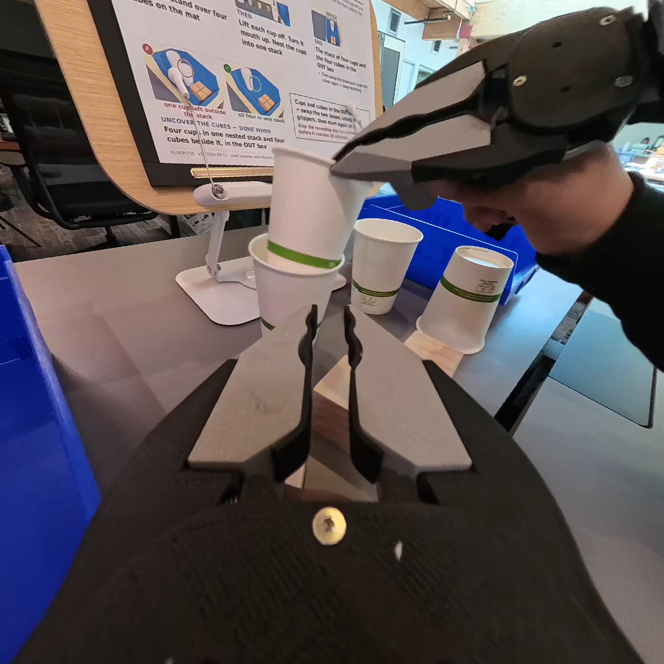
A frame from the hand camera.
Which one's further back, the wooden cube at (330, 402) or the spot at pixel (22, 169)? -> The spot at pixel (22, 169), it's more distant.
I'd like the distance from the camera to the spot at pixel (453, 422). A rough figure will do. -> Maybe 0.07 m.
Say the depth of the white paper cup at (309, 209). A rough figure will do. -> Maybe 0.21 m.
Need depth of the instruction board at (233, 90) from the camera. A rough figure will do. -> Depth: 0.26 m.
